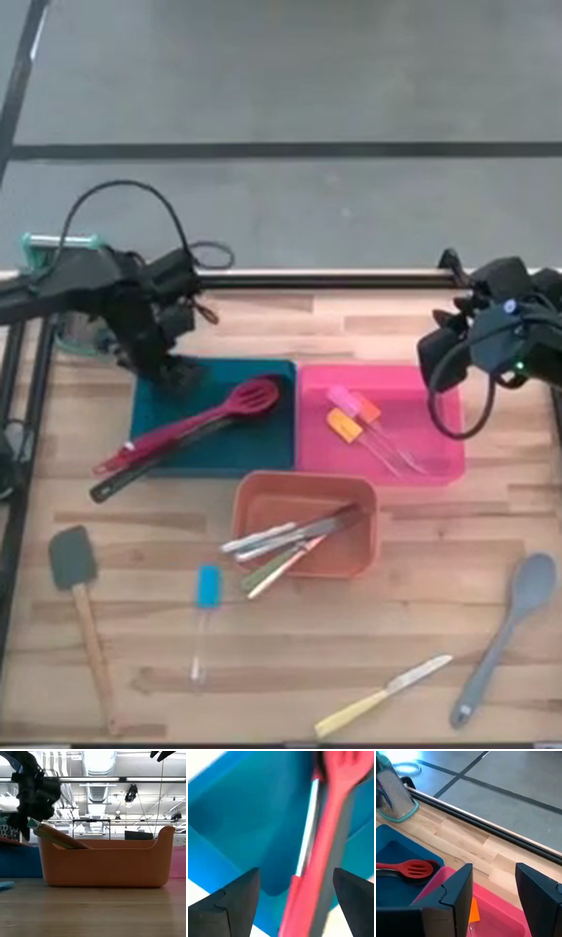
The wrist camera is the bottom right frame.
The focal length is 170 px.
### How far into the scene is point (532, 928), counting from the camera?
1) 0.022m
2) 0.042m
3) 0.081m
3

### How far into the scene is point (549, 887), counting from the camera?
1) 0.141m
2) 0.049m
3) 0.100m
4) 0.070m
4

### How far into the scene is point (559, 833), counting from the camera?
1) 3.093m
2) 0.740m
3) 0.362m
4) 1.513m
4

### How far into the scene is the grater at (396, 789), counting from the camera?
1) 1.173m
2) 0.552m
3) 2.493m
2

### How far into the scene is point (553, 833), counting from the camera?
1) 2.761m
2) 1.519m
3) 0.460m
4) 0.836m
2

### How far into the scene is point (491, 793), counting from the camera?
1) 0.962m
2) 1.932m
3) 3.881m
2

